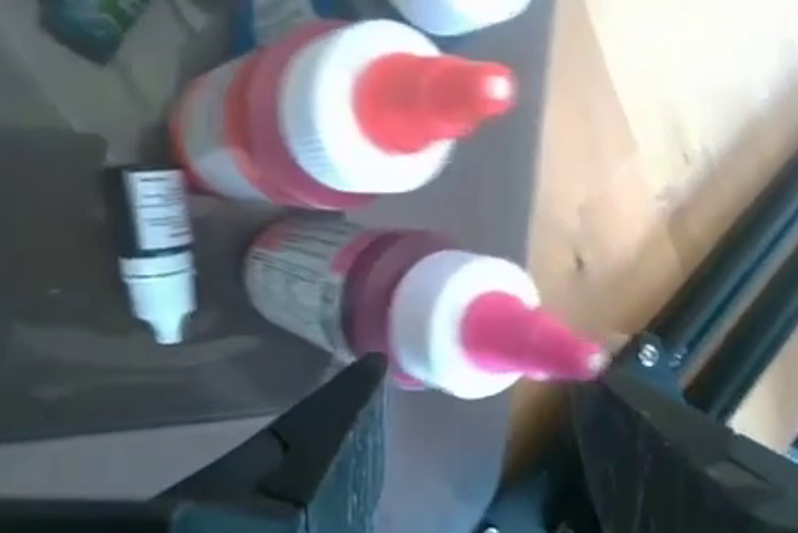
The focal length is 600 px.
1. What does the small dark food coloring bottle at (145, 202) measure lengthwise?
About 1.9 inches.
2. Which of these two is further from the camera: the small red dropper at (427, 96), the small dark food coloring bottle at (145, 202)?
The small dark food coloring bottle.
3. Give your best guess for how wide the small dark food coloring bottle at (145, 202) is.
About 0.7 inches.
